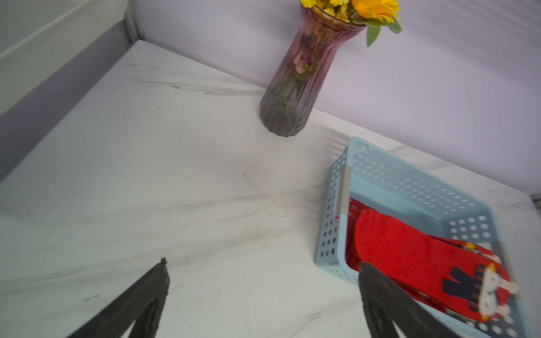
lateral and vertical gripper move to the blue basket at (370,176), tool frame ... Right by 21 centimetres and down by 10 centimetres
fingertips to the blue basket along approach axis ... 27 centimetres
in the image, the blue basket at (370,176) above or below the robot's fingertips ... Above
